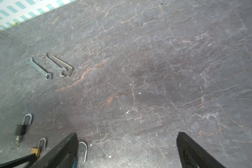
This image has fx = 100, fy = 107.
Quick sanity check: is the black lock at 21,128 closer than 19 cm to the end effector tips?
No
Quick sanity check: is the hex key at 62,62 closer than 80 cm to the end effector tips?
Yes
